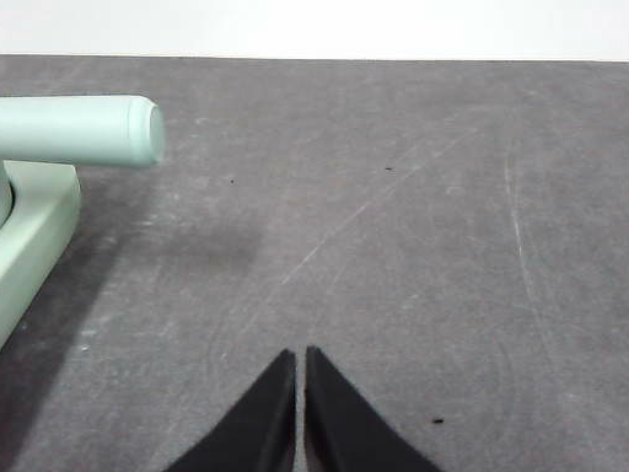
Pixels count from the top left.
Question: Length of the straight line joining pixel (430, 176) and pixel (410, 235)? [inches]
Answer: That's roughly 3.4 inches.

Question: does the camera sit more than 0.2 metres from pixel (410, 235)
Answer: Yes

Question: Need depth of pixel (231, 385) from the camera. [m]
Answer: Close to 0.260 metres.

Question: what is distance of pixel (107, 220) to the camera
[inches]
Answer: 14.7 inches from the camera.

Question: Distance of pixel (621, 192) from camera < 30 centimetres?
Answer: No

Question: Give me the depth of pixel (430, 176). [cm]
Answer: Approximately 43.6 centimetres.

